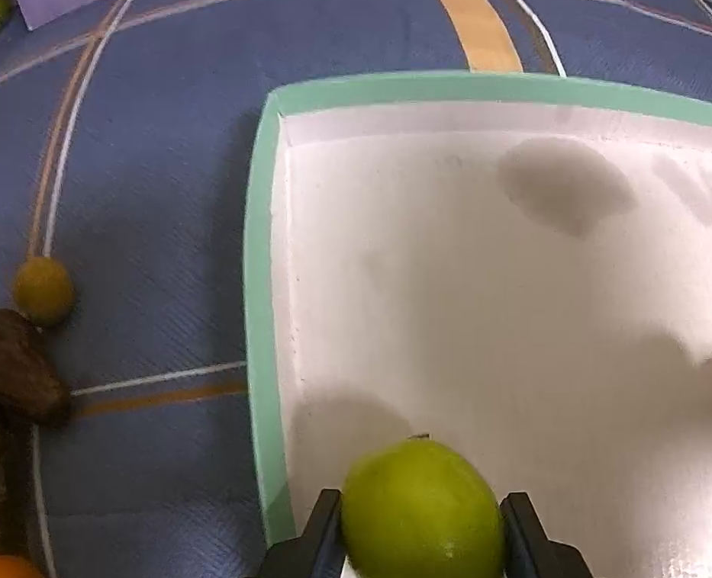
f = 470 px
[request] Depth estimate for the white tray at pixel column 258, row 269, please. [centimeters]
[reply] around 13.2 cm
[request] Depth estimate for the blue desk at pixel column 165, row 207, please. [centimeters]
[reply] around 17.3 cm
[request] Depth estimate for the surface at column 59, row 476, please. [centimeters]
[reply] around 13.5 cm
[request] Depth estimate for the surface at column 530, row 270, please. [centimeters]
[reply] around 15.5 cm
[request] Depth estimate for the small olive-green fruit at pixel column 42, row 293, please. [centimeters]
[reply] around 14.6 cm
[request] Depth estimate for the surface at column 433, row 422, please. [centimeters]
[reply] around 13.6 cm
